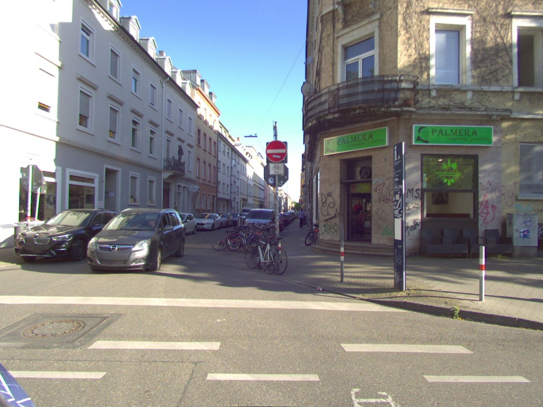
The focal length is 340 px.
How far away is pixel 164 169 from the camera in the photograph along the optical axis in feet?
87.9

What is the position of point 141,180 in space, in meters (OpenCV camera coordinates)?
(-8.97, -1.52, 23.06)

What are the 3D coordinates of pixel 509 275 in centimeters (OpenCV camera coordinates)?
(566, 168, 819)

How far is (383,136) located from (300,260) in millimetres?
4681

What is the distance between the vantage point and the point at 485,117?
10597 mm

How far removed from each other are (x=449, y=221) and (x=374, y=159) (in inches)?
120

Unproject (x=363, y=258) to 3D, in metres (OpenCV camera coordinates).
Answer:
(2.84, 1.66, 10.53)

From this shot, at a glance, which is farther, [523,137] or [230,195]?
[230,195]

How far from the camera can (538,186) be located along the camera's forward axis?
10980mm

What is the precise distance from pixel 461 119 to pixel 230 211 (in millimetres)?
43685

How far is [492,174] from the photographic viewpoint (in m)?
10.7

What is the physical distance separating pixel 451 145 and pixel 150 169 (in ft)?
64.6

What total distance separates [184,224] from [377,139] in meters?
7.09

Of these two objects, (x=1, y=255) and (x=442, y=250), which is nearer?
(x=442, y=250)

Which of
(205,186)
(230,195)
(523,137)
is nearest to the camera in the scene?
(523,137)

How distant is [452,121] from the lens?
35.0ft

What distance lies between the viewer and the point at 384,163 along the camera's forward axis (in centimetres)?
1101

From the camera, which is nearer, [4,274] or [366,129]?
[4,274]

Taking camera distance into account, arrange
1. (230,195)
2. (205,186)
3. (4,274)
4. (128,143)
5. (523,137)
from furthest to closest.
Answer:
(230,195), (205,186), (128,143), (523,137), (4,274)

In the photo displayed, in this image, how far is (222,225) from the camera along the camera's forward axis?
31201 millimetres

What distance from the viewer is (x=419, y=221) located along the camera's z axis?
34.5 feet

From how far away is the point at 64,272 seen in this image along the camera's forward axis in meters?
8.76

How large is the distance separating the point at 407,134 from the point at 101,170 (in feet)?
51.4
